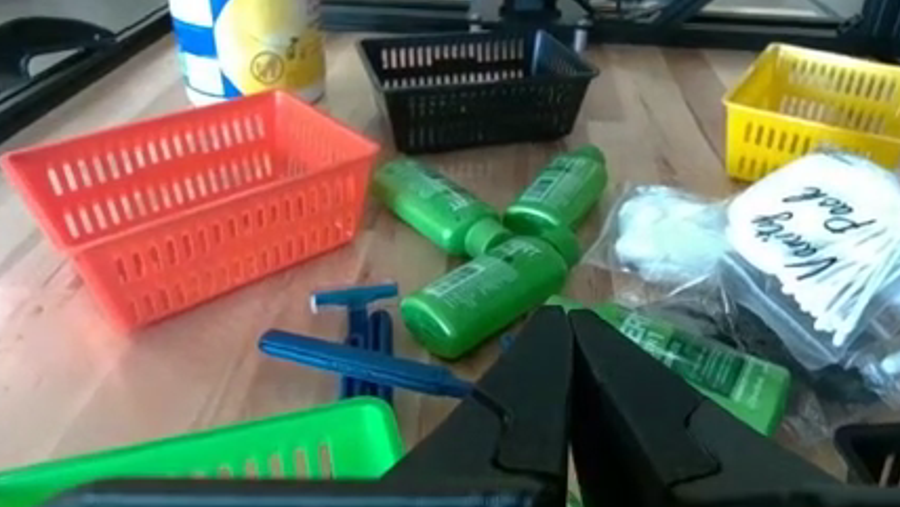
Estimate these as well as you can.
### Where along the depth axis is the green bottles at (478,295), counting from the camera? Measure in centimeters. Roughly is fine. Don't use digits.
thirty-one centimetres

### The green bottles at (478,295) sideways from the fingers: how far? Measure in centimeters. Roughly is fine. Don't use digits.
left: two centimetres

